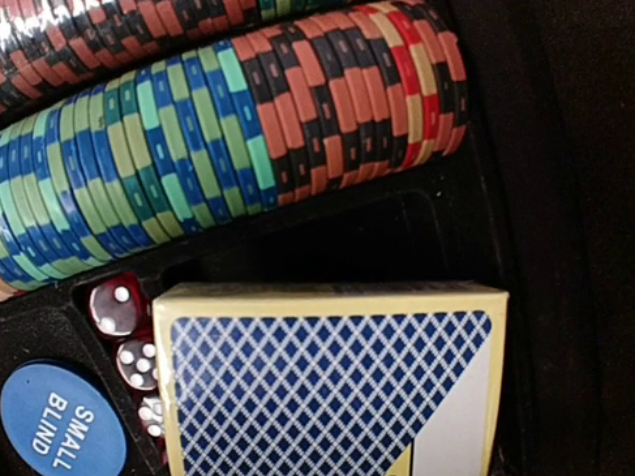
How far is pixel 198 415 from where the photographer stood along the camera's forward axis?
0.072m

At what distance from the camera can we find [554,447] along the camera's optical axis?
104mm

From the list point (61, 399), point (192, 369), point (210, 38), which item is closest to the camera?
point (192, 369)

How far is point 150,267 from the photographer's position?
0.101 m

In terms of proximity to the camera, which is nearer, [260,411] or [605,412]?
[260,411]

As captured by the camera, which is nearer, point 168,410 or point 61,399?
point 168,410

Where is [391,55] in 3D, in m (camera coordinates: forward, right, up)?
(0.080, 0.014, 0.035)

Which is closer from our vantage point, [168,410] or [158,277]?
[168,410]

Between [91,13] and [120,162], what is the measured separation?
0.034 meters

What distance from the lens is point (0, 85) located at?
0.079 meters

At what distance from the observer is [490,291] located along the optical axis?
7.6 cm

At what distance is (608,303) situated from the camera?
0.309 ft

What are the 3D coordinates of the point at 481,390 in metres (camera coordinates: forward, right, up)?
(0.074, 0.030, -0.028)

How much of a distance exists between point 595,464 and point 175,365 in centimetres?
12.4

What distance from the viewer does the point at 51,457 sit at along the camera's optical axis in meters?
0.119

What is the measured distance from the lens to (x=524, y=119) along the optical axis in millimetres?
88

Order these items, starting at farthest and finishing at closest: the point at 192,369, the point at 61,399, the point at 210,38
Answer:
1. the point at 61,399
2. the point at 210,38
3. the point at 192,369

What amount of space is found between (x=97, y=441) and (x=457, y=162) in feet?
0.435

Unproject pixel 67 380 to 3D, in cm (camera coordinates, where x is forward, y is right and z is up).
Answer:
(11.7, -7.7, -4.3)

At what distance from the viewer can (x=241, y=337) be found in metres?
0.072

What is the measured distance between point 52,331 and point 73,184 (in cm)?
6.7

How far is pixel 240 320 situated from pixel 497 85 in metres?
0.072
